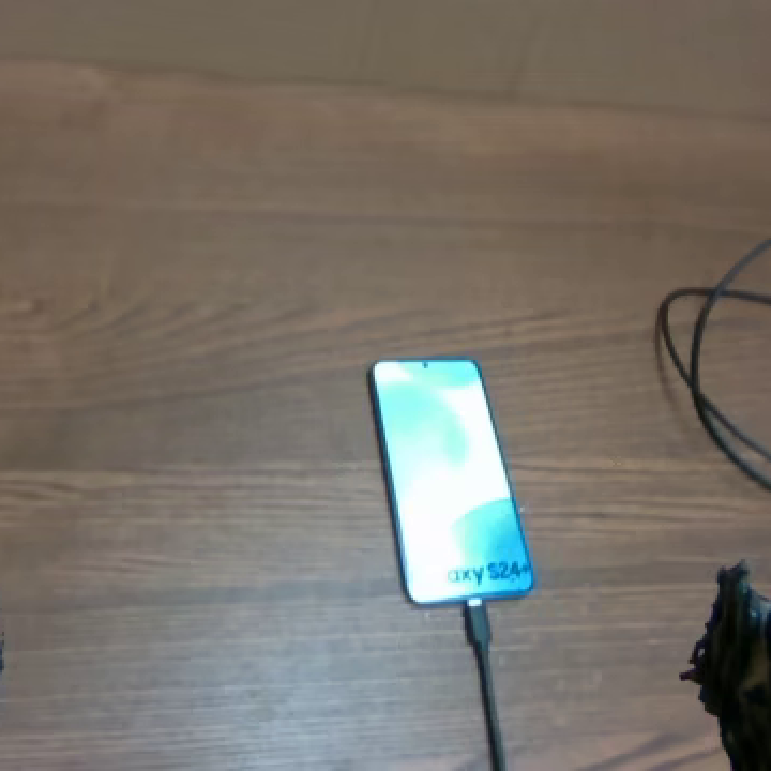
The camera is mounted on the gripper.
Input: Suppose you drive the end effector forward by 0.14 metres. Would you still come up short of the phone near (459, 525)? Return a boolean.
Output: True
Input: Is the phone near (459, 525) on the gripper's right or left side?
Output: Right.
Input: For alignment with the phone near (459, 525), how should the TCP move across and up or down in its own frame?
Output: 0.076 metres right, 0.181 metres down.
